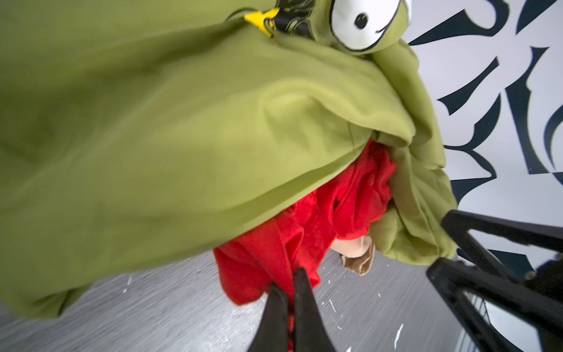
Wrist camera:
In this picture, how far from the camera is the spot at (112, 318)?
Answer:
12.5 cm
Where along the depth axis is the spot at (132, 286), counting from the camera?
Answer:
13.2 cm
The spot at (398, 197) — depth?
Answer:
19.3 cm
